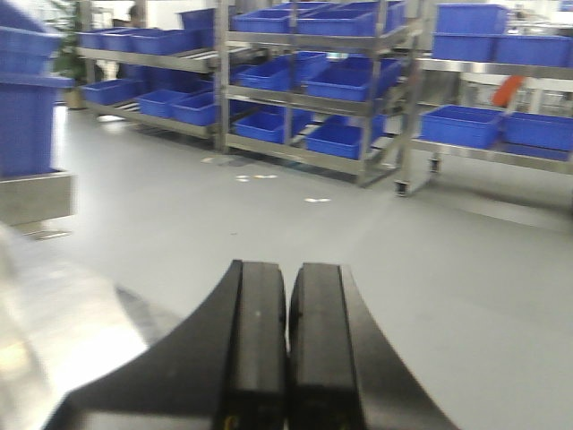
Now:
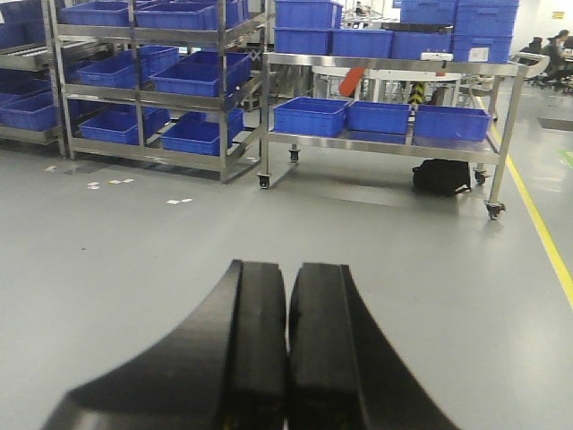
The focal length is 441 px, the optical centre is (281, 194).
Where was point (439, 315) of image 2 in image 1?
[496, 321]
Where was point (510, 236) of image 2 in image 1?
out of view
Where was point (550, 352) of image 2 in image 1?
out of view
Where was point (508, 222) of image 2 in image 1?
out of view
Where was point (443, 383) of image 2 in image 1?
[497, 388]
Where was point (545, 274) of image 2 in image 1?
out of view
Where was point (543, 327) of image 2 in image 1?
out of view
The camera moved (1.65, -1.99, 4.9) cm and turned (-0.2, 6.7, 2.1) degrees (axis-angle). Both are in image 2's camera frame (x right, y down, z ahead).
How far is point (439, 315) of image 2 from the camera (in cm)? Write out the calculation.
In image 1: (496, 321)
Lens distortion: small
With the camera's turn undone = (496, 321) rotated by (0.2, -6.7, -2.1) degrees = (439, 307)
Disparity in y = 307 - 315 = -8 px, too small to triangulate
Estimated depth ≈ 168.1 cm
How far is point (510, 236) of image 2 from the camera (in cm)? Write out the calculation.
In image 1: out of view, so can't triangulate
Estimated depth ≈ 239.1 cm
